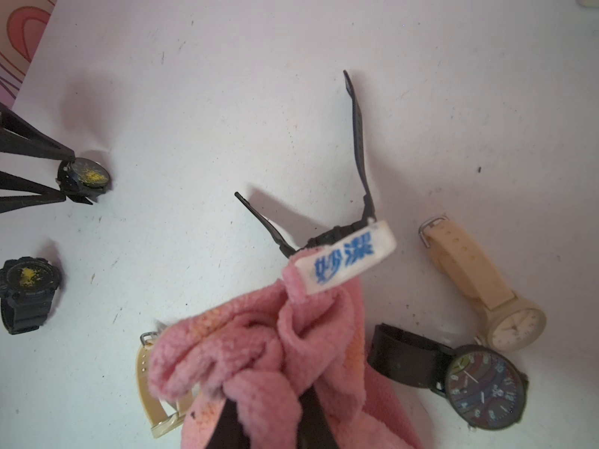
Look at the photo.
i need the depth for pixel column 164, row 312
Report lengths in mm. 224 millimetres.
what depth is pixel column 92, row 30 at
Report lengths in mm. 346 millimetres.
pixel column 416, row 382 or pixel column 283, row 66 nearer to camera Pixel column 416, row 382.
Do you think pixel column 227, row 165 or pixel column 489, row 152 is closer to the camera? Pixel column 489, row 152.
Distance between pixel column 283, row 66 and pixel column 490, row 221 please
Report lengths in mm. 209 millimetres.
How far is pixel column 490, row 221 from me, looking through this camera? Report lengths in mm. 178 millimetres.
